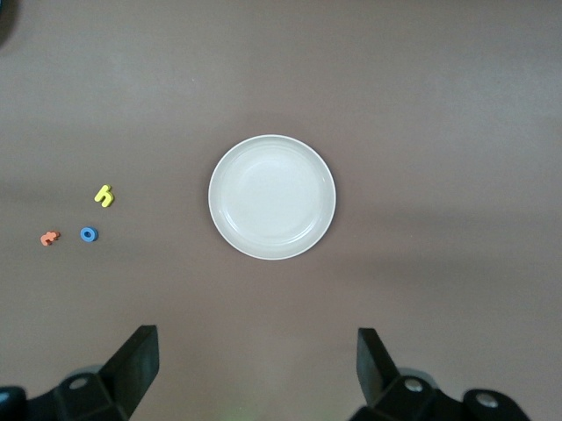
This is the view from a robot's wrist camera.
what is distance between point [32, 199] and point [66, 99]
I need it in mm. 180 mm
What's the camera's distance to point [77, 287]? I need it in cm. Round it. 60 cm
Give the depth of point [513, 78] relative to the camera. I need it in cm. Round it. 50 cm
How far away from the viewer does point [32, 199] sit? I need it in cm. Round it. 57 cm
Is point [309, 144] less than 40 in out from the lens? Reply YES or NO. YES
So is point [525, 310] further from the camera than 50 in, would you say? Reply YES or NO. NO
